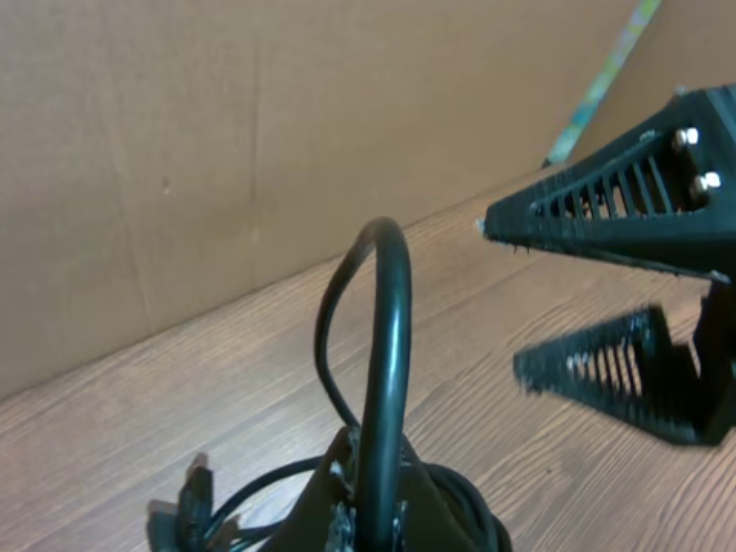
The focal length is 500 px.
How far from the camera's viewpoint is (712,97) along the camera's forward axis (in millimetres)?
150

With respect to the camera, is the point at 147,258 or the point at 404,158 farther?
the point at 404,158

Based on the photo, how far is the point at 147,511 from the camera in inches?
20.22

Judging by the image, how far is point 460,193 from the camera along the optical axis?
2.958 ft

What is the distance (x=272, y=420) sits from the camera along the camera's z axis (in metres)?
0.602

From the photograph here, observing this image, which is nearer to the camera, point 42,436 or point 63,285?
point 63,285

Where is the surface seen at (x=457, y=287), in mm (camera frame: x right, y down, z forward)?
(143, 18, 791)

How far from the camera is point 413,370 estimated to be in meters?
0.681

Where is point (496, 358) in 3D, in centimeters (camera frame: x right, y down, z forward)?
(18.6, 11.9, 71.8)

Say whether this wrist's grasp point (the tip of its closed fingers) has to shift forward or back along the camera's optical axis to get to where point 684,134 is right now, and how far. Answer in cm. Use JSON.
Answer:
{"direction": "forward", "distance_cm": 5.5}

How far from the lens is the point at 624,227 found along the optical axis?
0.144 meters

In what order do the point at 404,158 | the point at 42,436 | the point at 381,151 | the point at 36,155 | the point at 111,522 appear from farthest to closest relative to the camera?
the point at 404,158 > the point at 381,151 > the point at 42,436 > the point at 111,522 > the point at 36,155

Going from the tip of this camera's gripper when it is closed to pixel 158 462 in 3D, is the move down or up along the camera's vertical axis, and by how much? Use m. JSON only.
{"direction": "down", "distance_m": 0.171}

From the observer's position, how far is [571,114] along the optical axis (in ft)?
3.104

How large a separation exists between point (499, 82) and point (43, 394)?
723mm

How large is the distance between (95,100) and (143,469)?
14.95 inches

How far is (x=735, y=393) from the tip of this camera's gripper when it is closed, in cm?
15.3

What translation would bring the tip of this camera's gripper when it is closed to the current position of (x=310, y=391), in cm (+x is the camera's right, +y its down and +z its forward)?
(-7.4, 11.3, 54.0)

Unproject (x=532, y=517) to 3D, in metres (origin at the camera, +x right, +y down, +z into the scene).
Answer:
(0.194, 0.285, 0.579)

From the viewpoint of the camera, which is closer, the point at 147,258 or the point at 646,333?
the point at 646,333

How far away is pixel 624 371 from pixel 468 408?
0.449 metres

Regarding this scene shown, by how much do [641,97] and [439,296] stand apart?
1.816 ft

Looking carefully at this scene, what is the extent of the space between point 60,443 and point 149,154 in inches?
13.18

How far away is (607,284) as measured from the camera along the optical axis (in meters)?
0.858

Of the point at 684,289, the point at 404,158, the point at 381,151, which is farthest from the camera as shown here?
the point at 684,289

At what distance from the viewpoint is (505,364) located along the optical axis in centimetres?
71.2

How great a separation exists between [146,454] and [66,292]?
196mm
